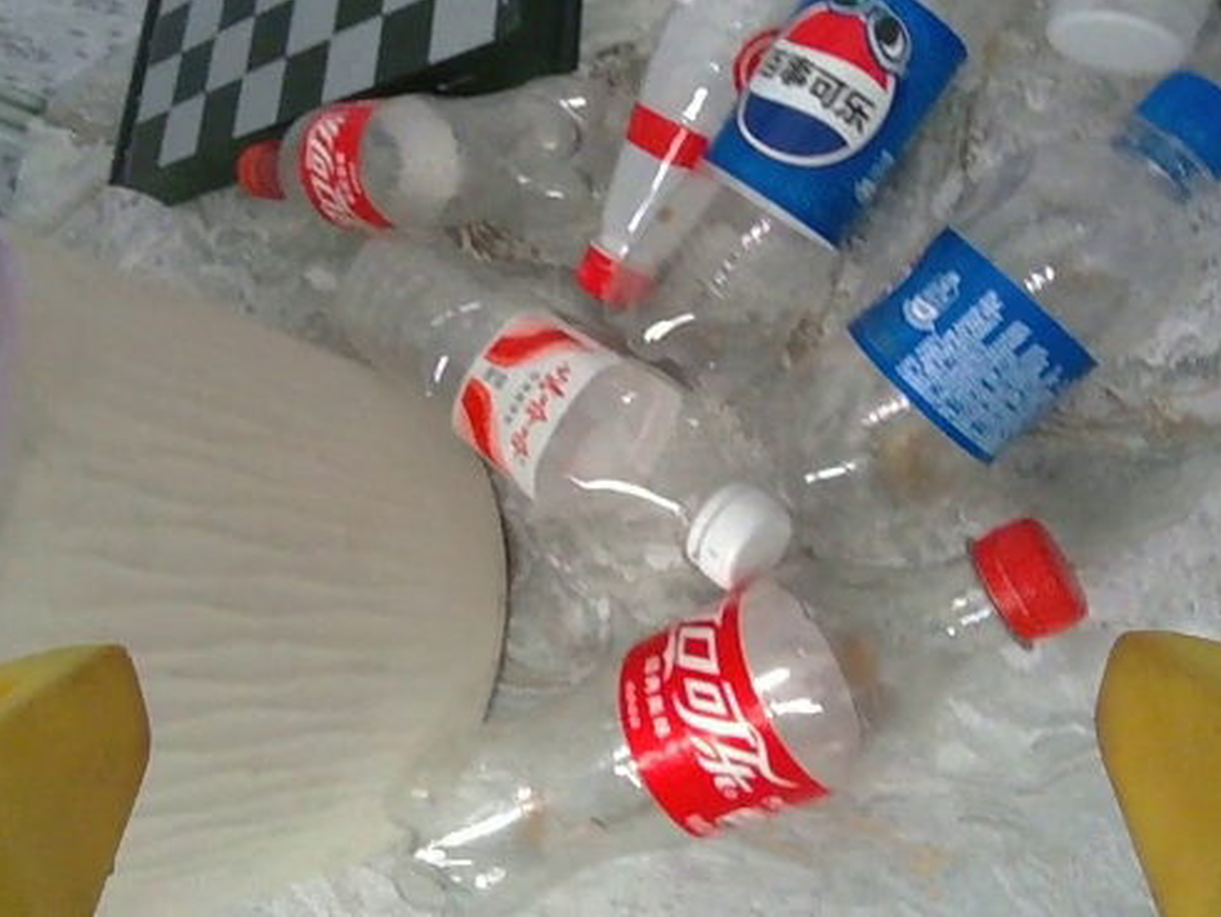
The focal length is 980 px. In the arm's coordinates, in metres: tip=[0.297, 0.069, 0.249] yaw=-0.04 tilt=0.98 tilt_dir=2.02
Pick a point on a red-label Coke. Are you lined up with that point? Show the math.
Red-label Coke: pixel (723, 743)
Spot straight below the gripper: (1110, 692)
Error right in the image ~ -0.090 m
Error up in the image ~ -0.011 m
Image right, in the arm's axes = (cos(yaw), sin(yaw)) = (cos(-0.04), sin(-0.04)) = (0.999, -0.040)
Image up, in the arm's axes = (-sin(yaw), cos(yaw)) = (0.040, 0.999)
Move = error right * image right + error up * image up = -0.090 * (0.999, -0.040) + (-0.011) * (0.040, 0.999) = (-0.090, -0.007) m
Target = tip + move = (0.297, 0.069) + (-0.090, -0.007) = (0.207, 0.062) m
Length of the move = sqrt((-0.090)**2 + (-0.007)**2) = 0.090 m
Lined up (within 0.02 m)? 0.090 >= 0.02, so no
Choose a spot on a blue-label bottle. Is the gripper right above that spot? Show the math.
Blue-label bottle: pixel (973, 347)
Spot straight below the gripper: (1110, 692)
Error right in the image ~ -0.006 m
Error up in the image ~ 0.086 m
Image right, in the arm's axes = (cos(yaw), sin(yaw)) = (cos(-0.04), sin(-0.04)) = (0.999, -0.040)
Image up, in the arm's axes = (-sin(yaw), cos(yaw)) = (0.040, 0.999)
Move = error right * image right + error up * image up = -0.006 * (0.999, -0.040) + 0.086 * (0.040, 0.999) = (-0.003, 0.086) m
Target = tip + move = (0.297, 0.069) + (-0.003, 0.086) = (0.294, 0.155) m
Length of the move = sqrt((-0.003)**2 + 0.086**2) = 0.086 m
Lined up (within 0.02 m)? 0.086 >= 0.02, so no
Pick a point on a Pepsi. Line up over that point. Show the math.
Pepsi: pixel (836, 95)
Spot straight below the gripper: (1110, 692)
Error right in the image ~ -0.035 m
Error up in the image ~ 0.176 m
Image right, in the arm's axes = (cos(yaw), sin(yaw)) = (cos(-0.04), sin(-0.04)) = (0.999, -0.040)
Image up, in the arm's axes = (-sin(yaw), cos(yaw)) = (0.040, 0.999)
Move = error right * image right + error up * image up = -0.035 * (0.999, -0.040) + 0.176 * (0.040, 0.999) = (-0.028, 0.177) m
Target = tip + move = (0.297, 0.069) + (-0.028, 0.177) = (0.269, 0.246) m
Length of the move = sqrt((-0.028)**2 + 0.177**2) = 0.179 m
Lined up to begin with (within 0.02 m)? 0.179 >= 0.02, so no
